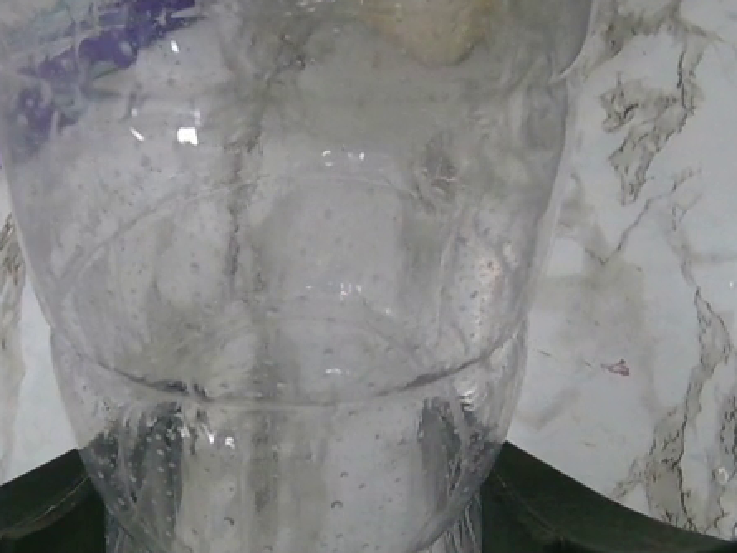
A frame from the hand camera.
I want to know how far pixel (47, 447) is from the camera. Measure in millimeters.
332
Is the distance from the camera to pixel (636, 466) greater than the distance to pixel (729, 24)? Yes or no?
No
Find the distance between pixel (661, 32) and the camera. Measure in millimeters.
346
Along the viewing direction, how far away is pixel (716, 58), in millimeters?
331
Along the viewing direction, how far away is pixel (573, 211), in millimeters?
315
